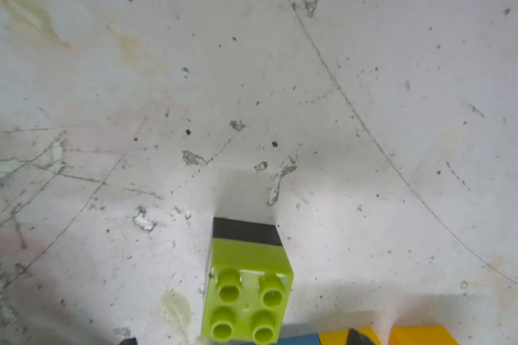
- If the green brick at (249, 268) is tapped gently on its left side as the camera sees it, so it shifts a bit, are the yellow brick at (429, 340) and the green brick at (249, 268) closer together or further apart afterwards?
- Closer together.
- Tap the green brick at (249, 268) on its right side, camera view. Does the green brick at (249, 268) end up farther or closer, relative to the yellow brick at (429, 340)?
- Farther.
